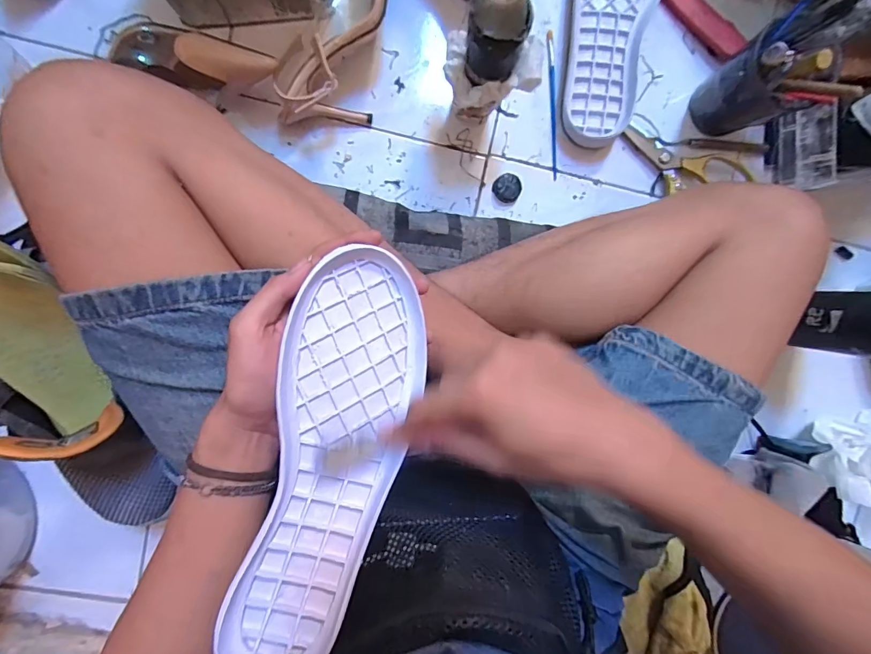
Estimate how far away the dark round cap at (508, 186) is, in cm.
47.8
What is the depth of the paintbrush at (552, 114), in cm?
47.5
